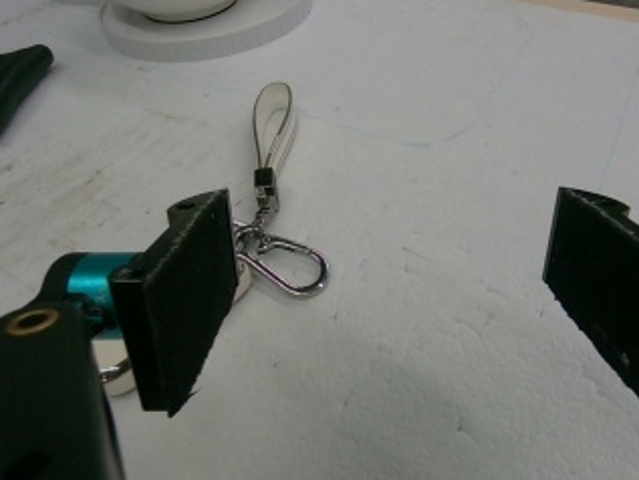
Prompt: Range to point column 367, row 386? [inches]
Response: 6

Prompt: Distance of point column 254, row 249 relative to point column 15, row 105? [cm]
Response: 21

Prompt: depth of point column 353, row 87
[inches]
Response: 11

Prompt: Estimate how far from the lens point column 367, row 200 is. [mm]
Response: 205

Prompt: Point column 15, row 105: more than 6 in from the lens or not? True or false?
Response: True

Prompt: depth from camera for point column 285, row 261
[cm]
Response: 19

